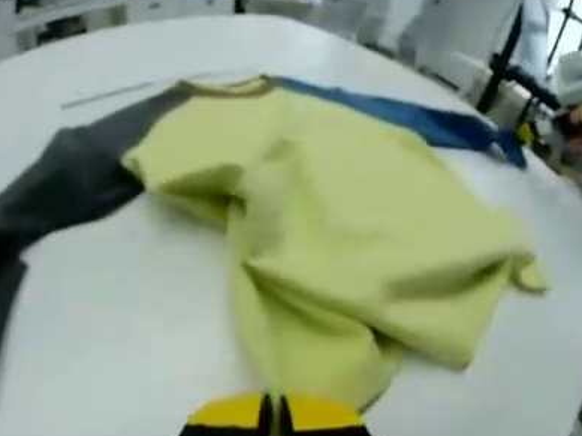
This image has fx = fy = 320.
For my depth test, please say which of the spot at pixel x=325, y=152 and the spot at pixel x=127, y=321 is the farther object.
spot at pixel x=325, y=152
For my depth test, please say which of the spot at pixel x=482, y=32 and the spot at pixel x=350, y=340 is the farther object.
spot at pixel x=482, y=32
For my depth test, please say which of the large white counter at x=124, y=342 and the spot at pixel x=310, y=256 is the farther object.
spot at pixel x=310, y=256
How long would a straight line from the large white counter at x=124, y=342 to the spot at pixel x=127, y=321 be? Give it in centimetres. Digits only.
1.2
